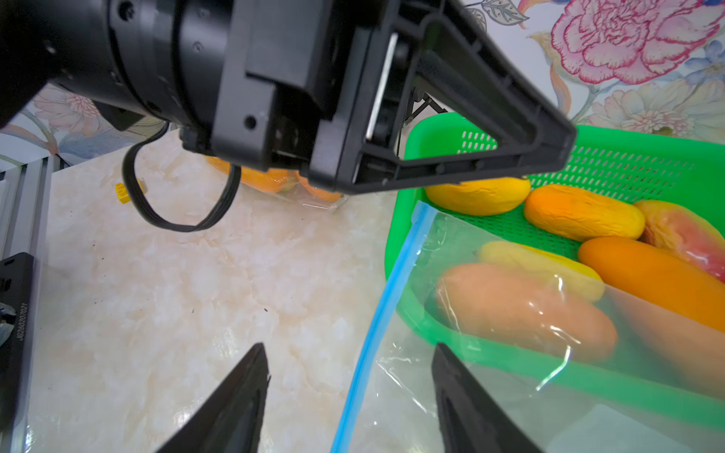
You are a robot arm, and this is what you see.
(1) How much distance separates the camera from the point at <579, 116>? No need to be exact.
Solution: 401 mm
(2) Let me know whether the point at <312, 303> is farther from the camera than 600 mm. Answer yes or no.
Solution: no
(3) Do you think the point at <118, 329> or the point at <600, 102> is closer to the camera?
Solution: the point at <118, 329>
(4) Along the viewing direction, how far away is the point at <81, 126>? No need to be exact.
Solution: 453 mm
(5) Guess how far the point at <629, 220> is from the lens. No need to be exact.
Solution: 270 mm
